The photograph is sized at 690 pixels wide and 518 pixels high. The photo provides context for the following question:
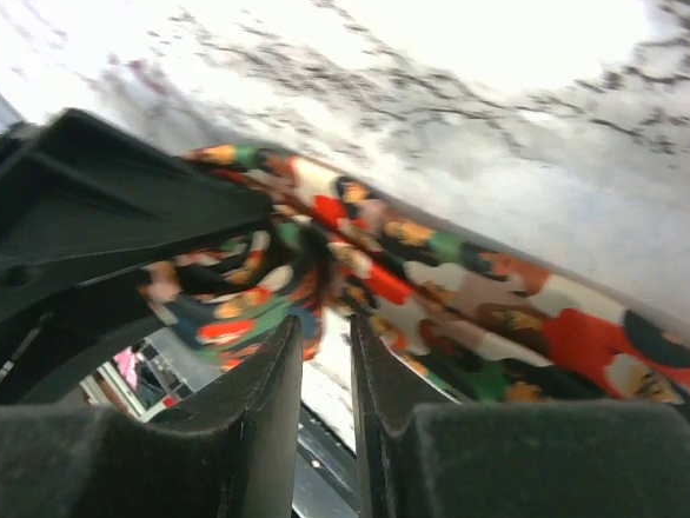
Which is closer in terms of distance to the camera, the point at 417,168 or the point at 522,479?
the point at 522,479

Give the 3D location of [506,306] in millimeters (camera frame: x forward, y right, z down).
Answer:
(112, 39, 12)

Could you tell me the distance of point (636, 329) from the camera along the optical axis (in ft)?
0.300

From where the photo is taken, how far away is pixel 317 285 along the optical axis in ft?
0.548

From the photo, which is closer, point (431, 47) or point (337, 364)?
point (431, 47)

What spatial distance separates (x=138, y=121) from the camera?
0.242 metres

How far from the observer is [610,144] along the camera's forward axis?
0.080 metres

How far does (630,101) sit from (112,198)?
148 mm

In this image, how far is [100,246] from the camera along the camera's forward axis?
14.3cm

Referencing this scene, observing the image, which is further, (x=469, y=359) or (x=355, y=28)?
(x=469, y=359)

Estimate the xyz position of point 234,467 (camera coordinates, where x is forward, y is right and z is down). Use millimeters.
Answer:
(60, -14, 27)

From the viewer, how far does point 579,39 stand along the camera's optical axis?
0.242ft

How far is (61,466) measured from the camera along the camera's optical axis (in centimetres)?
3.2

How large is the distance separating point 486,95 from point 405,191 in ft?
0.125

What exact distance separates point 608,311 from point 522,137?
4.0 centimetres

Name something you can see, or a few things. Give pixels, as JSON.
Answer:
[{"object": "tie", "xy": [436, 285]}]

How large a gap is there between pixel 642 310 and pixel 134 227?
14.4 centimetres

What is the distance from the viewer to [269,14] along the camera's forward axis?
12.3 centimetres
